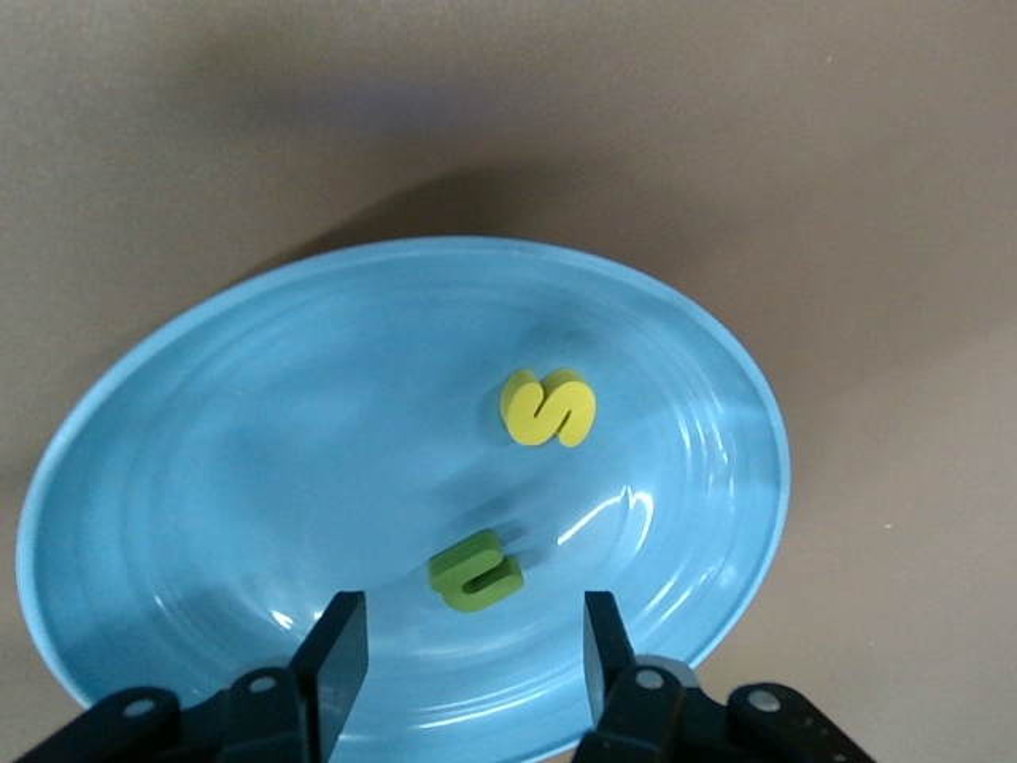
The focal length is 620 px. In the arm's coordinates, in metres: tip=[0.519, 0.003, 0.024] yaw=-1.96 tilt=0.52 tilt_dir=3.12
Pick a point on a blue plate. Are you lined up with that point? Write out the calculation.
Blue plate: at (302, 437)
Spot straight below the gripper: (462, 559)
Gap right in the image ≈ -0.037 m
Gap up in the image ≈ 0.048 m
Image right, in the arm's axes = (cos(yaw), sin(yaw)) = (cos(-1.96), sin(-1.96)) = (-0.379, -0.925)
Image up, in the arm's axes = (-sin(yaw), cos(yaw)) = (0.925, -0.379)
Move = gap right × image right + gap up × image up = -0.037 × (-0.379, -0.925) + 0.048 × (0.925, -0.379) = (0.058, 0.016) m
New position = tip + move = (0.519, 0.003) + (0.058, 0.016) = (0.577, 0.019) m
Distance to move = √(0.058² + 0.016²) = 0.060 m
Lined up (within 0.02 m)? 0.060 ≥ 0.02, so no
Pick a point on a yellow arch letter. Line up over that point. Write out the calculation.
Yellow arch letter: at (552, 406)
Spot straight below the gripper: (462, 559)
Gap right in the image ≈ 0.027 m
Gap up in the image ≈ 0.050 m
Image right, in the arm's axes = (cos(yaw), sin(yaw)) = (cos(-1.96), sin(-1.96)) = (-0.379, -0.925)
Image up, in the arm's axes = (-sin(yaw), cos(yaw)) = (0.925, -0.379)
Move = gap right × image right + gap up × image up = 0.027 × (-0.379, -0.925) + 0.050 × (0.925, -0.379) = (0.036, -0.044) m
New position = tip + move = (0.519, 0.003) + (0.036, -0.044) = (0.555, -0.041) m
Distance to move = √(0.036² + (-0.044)²) = 0.057 m
Already lined up (within 0.02 m)? 0.057 ≥ 0.02, so no
